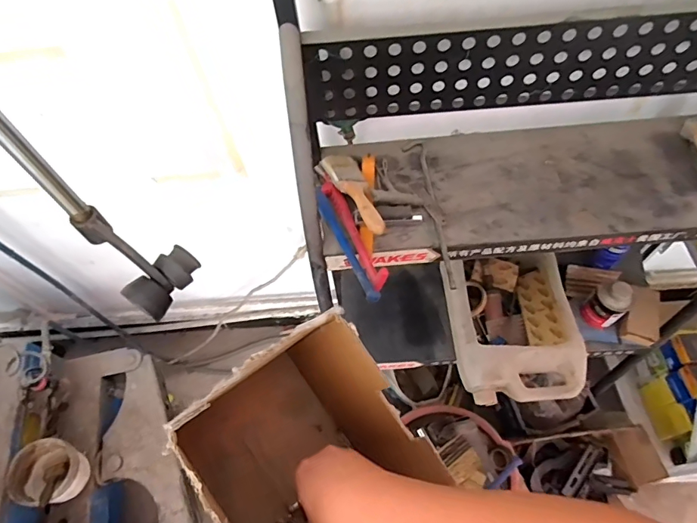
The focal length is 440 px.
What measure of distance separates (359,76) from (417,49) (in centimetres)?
8.3

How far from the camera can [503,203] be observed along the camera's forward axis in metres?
0.652

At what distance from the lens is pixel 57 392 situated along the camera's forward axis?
1.009 m

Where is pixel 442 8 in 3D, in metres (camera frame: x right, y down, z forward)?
(0.133, -0.358, 0.628)

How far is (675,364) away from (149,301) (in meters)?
1.207

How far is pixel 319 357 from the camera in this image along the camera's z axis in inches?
20.82

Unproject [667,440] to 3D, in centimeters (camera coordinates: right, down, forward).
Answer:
(79.8, 44.9, 111.0)

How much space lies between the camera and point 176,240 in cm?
124.0

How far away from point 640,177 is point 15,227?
1.231m

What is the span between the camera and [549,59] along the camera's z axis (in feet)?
1.921

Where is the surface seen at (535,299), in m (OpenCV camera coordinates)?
(0.391, 0.080, 0.927)

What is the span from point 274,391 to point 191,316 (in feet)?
3.023

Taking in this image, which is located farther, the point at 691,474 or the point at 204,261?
the point at 204,261

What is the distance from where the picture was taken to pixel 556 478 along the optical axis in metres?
1.174

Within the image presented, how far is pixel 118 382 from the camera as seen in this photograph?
1136mm

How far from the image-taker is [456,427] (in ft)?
3.060

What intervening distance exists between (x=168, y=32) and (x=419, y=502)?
2.319 feet

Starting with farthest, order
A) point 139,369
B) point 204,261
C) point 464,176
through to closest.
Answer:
1. point 204,261
2. point 139,369
3. point 464,176

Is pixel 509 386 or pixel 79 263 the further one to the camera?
pixel 79 263

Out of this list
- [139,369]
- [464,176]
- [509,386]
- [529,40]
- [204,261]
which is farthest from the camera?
[204,261]

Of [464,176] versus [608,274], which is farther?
[608,274]

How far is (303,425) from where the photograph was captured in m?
0.588
